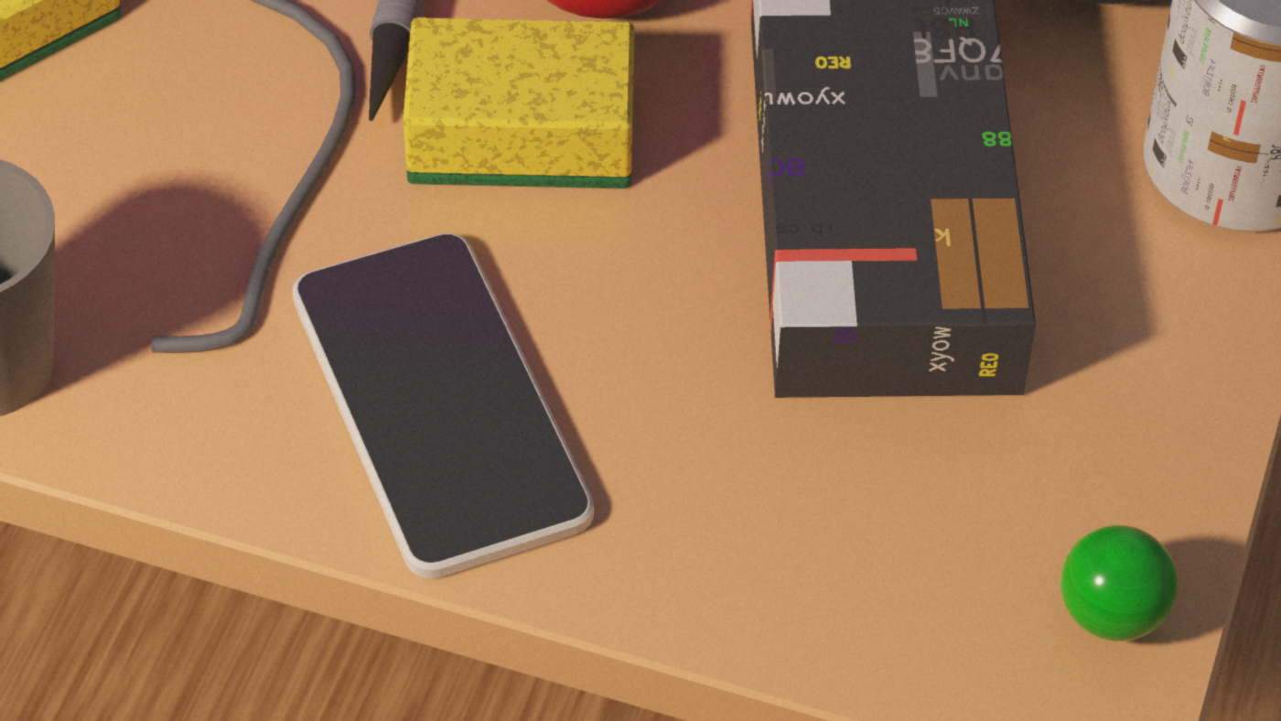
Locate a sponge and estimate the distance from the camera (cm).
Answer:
(520,103), 123.8 cm

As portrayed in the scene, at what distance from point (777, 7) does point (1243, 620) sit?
789 mm

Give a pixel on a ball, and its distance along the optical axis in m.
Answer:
(1118, 583), 1.107 m

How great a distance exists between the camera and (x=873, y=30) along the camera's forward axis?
4.122 ft

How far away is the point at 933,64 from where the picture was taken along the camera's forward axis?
1.246m

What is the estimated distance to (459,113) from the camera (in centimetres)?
123.5

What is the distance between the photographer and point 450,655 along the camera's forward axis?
191.0 cm

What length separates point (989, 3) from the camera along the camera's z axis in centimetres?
126.6

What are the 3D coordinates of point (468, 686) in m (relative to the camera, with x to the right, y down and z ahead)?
(-0.099, 0.188, 1.897)

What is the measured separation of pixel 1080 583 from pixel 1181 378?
127mm

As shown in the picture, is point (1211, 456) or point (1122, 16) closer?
point (1211, 456)

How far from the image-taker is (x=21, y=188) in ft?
3.810

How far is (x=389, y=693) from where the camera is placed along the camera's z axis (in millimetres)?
1893

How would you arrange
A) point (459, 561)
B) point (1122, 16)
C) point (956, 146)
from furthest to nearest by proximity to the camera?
point (1122, 16)
point (956, 146)
point (459, 561)

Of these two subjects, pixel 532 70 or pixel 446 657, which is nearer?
pixel 532 70

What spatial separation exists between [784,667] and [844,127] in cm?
21.7

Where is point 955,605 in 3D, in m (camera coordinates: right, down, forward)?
(0.110, 0.085, 1.144)

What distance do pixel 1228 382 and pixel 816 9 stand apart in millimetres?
213

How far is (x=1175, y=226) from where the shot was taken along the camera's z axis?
1254 millimetres
